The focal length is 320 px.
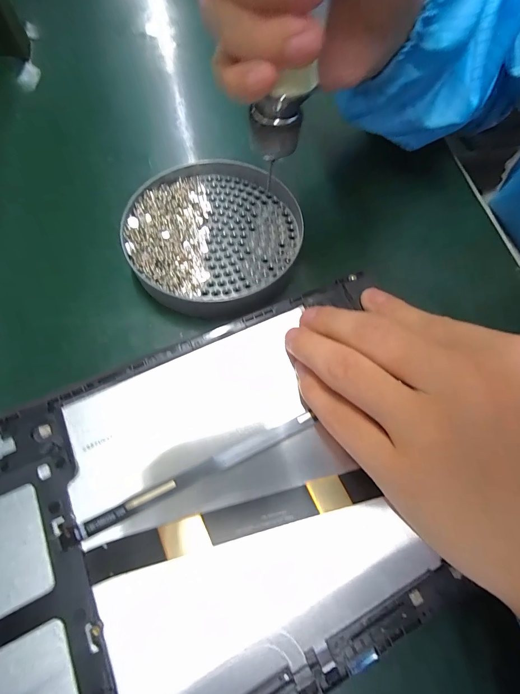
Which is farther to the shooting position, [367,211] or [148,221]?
[367,211]

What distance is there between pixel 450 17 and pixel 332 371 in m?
0.191

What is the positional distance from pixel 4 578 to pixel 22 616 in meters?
0.015

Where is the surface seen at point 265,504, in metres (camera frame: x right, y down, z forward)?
(0.002, 0.069, 0.141)

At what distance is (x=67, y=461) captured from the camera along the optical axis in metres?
0.143

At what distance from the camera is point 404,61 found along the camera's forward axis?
170 mm

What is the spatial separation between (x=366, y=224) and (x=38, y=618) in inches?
11.40

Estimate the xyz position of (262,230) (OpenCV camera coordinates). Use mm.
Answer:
(2, -78, 218)

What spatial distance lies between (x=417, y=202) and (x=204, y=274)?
18.0 cm

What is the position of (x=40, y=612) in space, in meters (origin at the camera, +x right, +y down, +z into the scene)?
(-0.082, 0.099, 0.121)

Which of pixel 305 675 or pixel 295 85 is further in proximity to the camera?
pixel 295 85

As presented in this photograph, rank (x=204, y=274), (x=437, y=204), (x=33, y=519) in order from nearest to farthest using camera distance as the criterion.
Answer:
(x=33, y=519) → (x=204, y=274) → (x=437, y=204)

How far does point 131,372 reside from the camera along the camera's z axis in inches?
6.35

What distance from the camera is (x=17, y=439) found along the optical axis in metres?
0.143

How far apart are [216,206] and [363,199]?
116mm

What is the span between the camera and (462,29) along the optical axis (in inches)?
6.57

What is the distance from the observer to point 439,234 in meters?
0.248

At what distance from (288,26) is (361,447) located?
16.0cm

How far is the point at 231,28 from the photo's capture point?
0.401ft

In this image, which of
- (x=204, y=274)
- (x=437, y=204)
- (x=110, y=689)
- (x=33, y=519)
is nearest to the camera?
(x=110, y=689)

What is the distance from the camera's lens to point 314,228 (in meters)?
0.247

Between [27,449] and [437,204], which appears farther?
[437,204]

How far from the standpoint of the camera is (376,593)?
0.443 ft
